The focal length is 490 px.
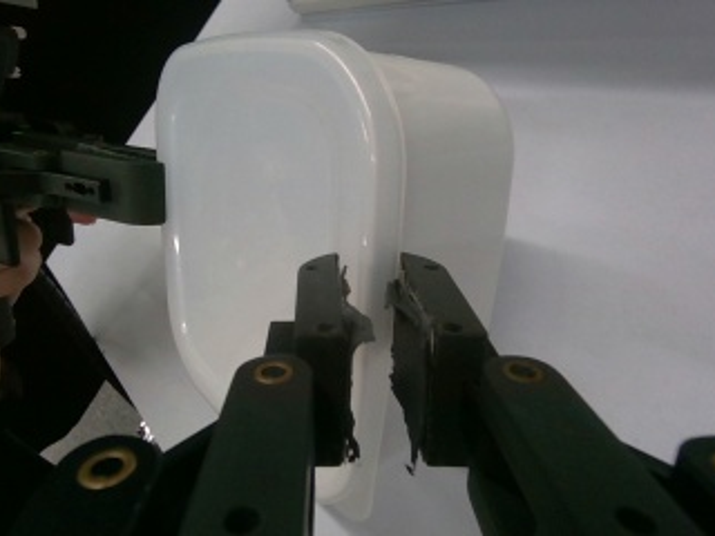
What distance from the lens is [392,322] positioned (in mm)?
102

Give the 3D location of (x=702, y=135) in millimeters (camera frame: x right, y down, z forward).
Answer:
(117, -45, 171)

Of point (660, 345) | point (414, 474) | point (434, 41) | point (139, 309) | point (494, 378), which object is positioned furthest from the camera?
point (139, 309)

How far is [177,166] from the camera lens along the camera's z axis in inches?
7.01

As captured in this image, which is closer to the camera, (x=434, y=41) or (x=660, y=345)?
(x=660, y=345)

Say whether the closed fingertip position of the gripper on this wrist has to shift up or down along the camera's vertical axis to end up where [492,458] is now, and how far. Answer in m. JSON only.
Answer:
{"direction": "down", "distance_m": 0.020}

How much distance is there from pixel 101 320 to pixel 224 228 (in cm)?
24.3

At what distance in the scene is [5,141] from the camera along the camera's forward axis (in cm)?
20.0

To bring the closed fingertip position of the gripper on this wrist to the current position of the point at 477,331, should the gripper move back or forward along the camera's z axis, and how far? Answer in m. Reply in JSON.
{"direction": "back", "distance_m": 0.038}

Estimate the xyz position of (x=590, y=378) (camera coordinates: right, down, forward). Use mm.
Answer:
(74, 35, 159)

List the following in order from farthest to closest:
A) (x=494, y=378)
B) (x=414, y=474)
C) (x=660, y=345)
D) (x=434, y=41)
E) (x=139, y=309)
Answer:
(x=139, y=309), (x=434, y=41), (x=414, y=474), (x=660, y=345), (x=494, y=378)

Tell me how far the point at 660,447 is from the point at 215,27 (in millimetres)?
484

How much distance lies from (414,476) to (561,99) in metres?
0.163

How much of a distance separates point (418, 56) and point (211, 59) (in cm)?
15.5

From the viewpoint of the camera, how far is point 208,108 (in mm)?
158

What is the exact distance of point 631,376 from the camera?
0.503 feet

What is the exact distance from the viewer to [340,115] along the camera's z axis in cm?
9.9

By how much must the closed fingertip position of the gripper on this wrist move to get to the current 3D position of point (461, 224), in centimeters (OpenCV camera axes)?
(2.6, -1.8, 2.1)

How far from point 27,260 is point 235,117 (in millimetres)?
148

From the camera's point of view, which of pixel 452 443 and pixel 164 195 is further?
pixel 164 195

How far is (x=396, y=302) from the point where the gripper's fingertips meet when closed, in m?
0.017

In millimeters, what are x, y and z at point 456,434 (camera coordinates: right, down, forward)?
(15, 26, 77)

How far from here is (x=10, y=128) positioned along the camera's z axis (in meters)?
0.202

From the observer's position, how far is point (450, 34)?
0.868ft

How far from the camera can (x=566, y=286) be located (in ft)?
0.576

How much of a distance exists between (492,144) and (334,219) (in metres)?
0.055

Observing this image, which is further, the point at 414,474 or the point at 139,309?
the point at 139,309
